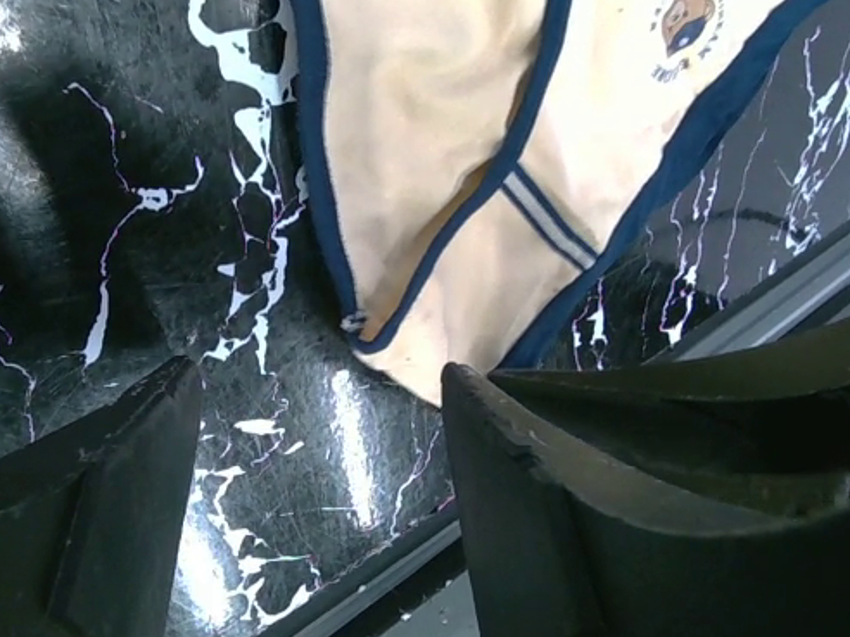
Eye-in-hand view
Splitting the image down the middle, would the right piece hold less or more of the dark navy edging located at column 719, row 106 than the left piece?
more

Would a robot be mistaken if it reported that the dark navy edging located at column 719, row 106 appears left of the underwear located at column 534, row 42 in the camera image?
yes

